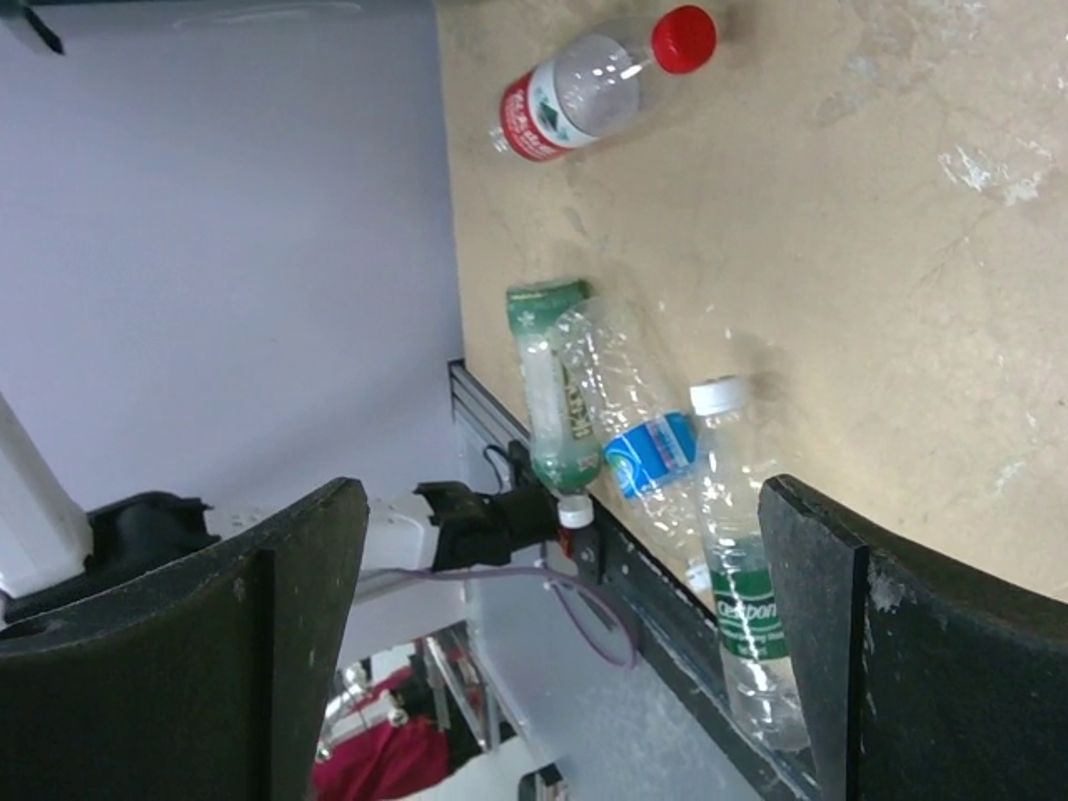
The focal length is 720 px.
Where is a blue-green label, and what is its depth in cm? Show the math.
Location: (651, 451)
Endpoints: (642, 426), (665, 483)
Apparent size = sqrt((665 - 642)^2 + (483 - 426)^2) = 61 px
Actual size ≈ 4.2 cm
Distance = focal length * actual size / apparent size = 720 * 4.2 / 61 = 49.6 cm
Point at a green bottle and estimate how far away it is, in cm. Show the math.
Location: (538, 301)
Endpoints: (547, 281), (561, 493)
Apparent size = sqrt((561 - 547)^2 + (493 - 281)^2) = 212 px
Actual size ≈ 18.3 cm
Distance = focal length * actual size / apparent size = 720 * 18.3 / 212 = 62.2 cm
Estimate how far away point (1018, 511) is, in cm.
31.6
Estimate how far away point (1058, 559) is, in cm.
30.5
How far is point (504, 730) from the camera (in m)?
1.37
